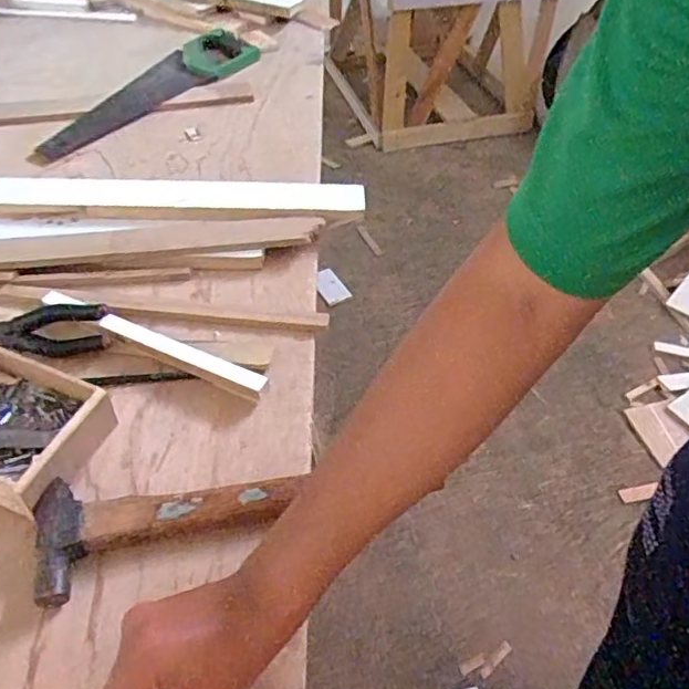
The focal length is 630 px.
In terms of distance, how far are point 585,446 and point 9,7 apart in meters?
1.47

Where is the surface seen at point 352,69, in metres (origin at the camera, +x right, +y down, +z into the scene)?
(0.029, -1.048, 2.411)

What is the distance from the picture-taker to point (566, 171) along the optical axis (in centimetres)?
31.8

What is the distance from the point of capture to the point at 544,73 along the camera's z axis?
7.668 ft

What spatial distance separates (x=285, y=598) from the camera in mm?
371

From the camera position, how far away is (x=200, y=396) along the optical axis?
0.58m

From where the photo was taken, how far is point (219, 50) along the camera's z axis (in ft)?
3.50

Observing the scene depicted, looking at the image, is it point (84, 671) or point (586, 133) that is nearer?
point (586, 133)

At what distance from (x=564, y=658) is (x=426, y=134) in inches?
70.19

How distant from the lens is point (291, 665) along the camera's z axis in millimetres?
427

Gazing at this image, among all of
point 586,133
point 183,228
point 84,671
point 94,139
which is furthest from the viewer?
point 94,139

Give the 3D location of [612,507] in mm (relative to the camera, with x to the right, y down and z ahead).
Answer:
(563, 342, 1324)

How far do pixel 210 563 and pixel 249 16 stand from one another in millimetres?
1014

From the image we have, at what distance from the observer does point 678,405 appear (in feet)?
4.84

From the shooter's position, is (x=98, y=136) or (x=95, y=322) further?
(x=98, y=136)

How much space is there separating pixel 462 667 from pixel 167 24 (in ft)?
4.18

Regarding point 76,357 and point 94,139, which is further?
point 94,139

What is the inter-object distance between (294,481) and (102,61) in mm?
910

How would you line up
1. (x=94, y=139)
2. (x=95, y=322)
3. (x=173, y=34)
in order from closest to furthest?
(x=95, y=322) < (x=94, y=139) < (x=173, y=34)

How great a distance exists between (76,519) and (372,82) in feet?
7.48

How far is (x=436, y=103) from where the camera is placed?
2.31m

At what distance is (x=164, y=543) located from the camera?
0.47 meters

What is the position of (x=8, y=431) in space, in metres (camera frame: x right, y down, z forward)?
(-0.268, 0.070, 0.508)
